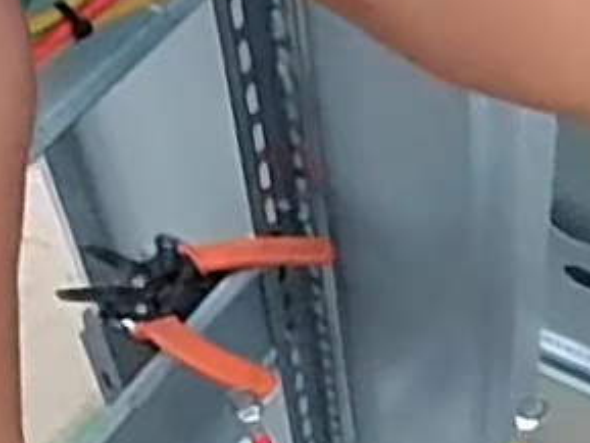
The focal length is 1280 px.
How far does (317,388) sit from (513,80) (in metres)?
0.704

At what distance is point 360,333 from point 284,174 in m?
0.170

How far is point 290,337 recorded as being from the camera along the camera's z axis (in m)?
0.850

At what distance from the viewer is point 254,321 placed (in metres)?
0.799

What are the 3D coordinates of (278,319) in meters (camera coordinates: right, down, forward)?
(-0.010, 0.063, 0.825)

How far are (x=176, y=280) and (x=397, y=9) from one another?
0.546 m

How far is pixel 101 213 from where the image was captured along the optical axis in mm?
940

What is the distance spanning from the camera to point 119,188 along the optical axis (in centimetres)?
93.6

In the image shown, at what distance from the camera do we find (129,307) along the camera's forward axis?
736 mm

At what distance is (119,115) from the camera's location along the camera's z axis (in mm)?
915

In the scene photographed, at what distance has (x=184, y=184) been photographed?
3.048ft

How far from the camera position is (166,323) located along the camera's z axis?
27.90 inches

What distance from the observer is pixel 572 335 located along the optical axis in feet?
3.993

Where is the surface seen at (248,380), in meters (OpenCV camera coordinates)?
(-0.025, 0.085, 0.679)

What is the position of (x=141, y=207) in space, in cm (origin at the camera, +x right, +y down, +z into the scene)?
(-11.2, -1.0, 93.8)
